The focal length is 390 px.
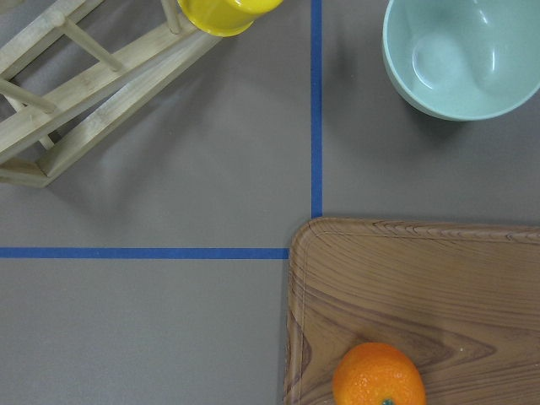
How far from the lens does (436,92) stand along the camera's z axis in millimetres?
352

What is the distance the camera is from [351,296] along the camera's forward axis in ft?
1.127

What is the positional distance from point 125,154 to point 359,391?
284 millimetres

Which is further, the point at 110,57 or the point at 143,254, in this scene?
the point at 143,254

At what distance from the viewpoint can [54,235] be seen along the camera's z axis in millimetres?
367

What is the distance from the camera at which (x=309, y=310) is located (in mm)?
345

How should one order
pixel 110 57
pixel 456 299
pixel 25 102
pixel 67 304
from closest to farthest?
pixel 25 102
pixel 110 57
pixel 456 299
pixel 67 304

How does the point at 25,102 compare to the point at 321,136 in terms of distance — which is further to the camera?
the point at 321,136

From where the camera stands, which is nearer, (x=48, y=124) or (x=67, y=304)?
(x=48, y=124)

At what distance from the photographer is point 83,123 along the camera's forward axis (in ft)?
1.153

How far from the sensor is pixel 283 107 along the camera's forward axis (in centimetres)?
36.2

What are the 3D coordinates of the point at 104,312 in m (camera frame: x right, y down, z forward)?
(-0.154, 0.100, 0.363)

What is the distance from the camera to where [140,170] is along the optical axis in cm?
36.5

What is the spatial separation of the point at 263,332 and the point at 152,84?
0.801 ft

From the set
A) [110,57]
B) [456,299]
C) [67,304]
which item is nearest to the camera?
[110,57]

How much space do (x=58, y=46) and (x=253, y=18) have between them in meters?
0.205

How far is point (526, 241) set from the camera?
341 millimetres

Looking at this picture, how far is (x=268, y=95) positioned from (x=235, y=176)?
3.19 inches

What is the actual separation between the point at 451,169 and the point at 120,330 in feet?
1.109

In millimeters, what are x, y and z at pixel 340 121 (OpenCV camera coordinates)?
(64, -77, 360)

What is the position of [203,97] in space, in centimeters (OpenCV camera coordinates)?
(-6.2, -10.0, 36.5)

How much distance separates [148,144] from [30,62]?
0.448 ft

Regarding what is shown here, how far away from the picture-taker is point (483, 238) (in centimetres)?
34.2
